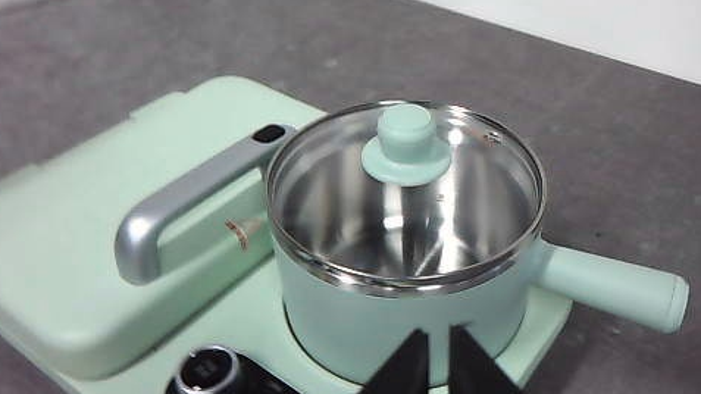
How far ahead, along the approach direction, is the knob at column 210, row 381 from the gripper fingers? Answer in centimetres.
18.7 centimetres
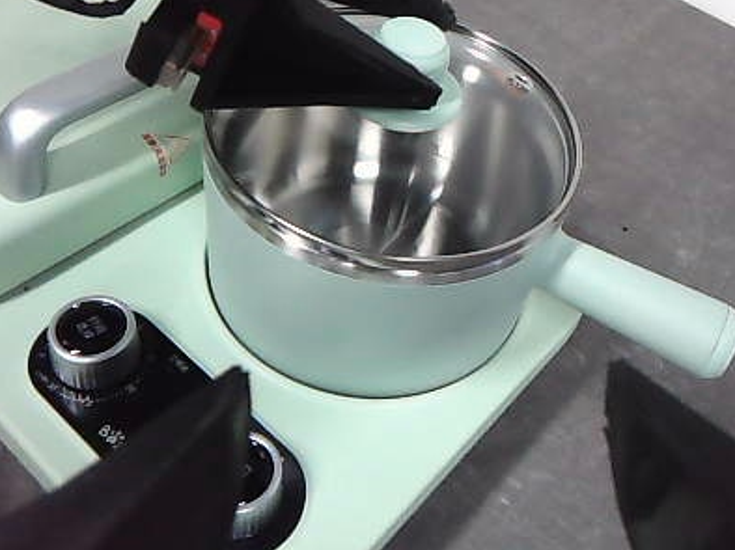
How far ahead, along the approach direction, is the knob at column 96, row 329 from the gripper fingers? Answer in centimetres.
18.9 centimetres
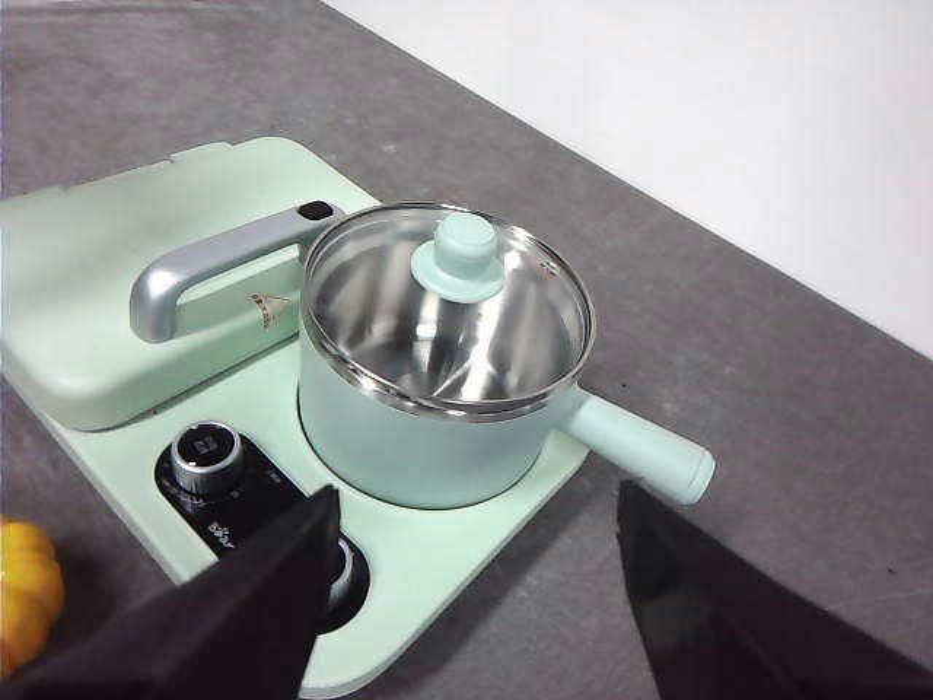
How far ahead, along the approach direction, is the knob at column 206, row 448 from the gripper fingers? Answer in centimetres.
18.8 centimetres
